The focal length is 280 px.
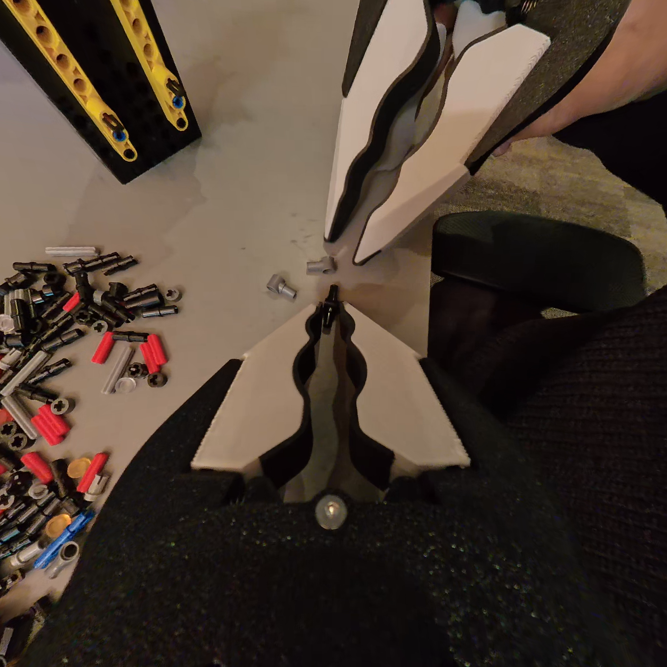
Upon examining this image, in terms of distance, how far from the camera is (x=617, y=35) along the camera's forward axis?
11.5 centimetres

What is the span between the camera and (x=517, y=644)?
38 millimetres

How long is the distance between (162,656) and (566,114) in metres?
0.213

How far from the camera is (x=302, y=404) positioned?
0.078m

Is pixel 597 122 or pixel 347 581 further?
pixel 597 122

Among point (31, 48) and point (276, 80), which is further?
point (276, 80)

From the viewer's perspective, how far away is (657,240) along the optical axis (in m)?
1.122

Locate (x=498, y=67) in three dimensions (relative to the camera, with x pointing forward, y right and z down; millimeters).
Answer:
(101, 59, -95)

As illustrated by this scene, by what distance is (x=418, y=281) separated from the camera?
0.546 feet

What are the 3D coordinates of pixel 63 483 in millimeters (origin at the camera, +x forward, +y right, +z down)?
(120, -116, 64)

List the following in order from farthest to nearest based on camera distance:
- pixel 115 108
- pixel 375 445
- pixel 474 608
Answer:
pixel 115 108 > pixel 375 445 > pixel 474 608

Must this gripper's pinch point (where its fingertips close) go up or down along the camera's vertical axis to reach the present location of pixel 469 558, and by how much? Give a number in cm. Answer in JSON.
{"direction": "down", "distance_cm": 5.1}

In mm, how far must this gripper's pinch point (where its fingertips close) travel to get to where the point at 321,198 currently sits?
72

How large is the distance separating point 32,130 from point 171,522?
0.238 meters

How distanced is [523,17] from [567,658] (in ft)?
0.555

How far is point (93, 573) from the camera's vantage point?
0.047 metres

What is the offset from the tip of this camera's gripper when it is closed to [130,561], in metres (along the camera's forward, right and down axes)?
(-0.104, -0.035, 0.054)

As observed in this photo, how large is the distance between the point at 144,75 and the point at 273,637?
20.4cm

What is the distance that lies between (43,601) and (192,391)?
0.311ft

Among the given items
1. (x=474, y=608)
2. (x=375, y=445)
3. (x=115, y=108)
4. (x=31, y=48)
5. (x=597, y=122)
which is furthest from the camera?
(x=597, y=122)

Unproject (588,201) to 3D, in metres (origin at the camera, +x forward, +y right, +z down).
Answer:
(1.135, 1.034, -0.535)

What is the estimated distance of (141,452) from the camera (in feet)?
0.217

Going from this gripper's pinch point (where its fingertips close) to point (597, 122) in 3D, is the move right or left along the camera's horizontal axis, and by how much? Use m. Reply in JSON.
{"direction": "right", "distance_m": 0.157}

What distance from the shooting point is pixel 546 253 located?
28.0 cm

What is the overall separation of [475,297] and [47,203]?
330 mm

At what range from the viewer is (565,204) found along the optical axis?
44.20 inches

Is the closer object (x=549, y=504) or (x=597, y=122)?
(x=549, y=504)
